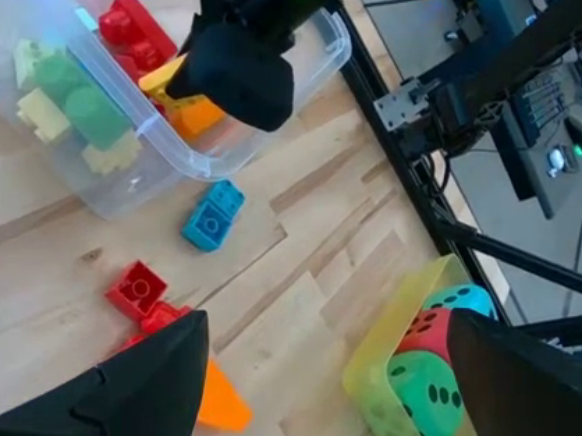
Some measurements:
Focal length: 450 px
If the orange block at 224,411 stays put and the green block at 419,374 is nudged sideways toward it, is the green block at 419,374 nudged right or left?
left
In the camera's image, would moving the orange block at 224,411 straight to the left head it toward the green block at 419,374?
no
